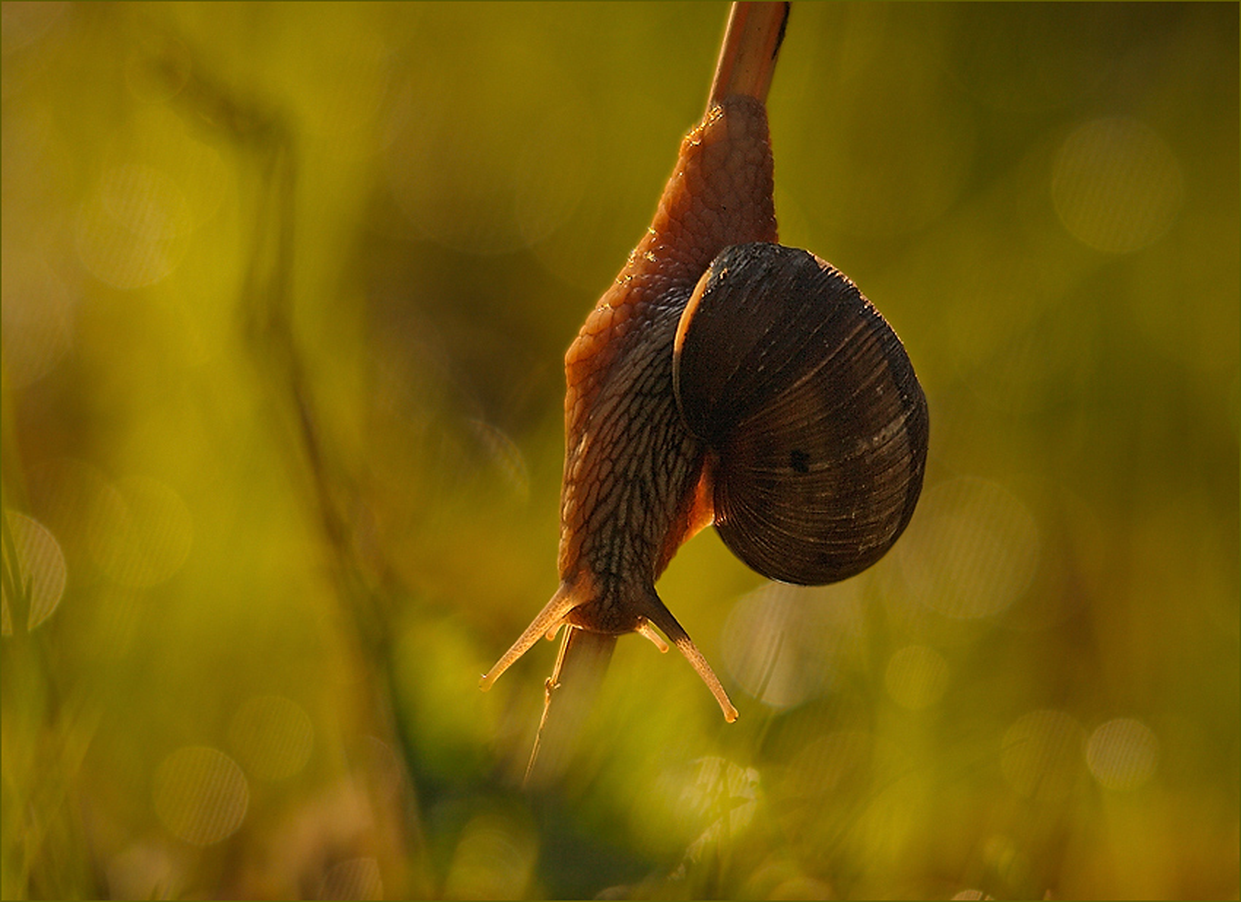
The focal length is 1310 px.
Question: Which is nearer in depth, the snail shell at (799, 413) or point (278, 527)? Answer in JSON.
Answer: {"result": "snail shell at (799, 413)"}

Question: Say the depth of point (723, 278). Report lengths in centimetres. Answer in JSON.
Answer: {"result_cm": 12.8}

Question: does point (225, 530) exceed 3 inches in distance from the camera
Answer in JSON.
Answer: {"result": true}

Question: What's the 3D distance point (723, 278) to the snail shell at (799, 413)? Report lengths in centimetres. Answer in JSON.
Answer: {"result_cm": 1.5}

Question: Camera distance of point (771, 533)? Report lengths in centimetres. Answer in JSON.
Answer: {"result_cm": 13.4}

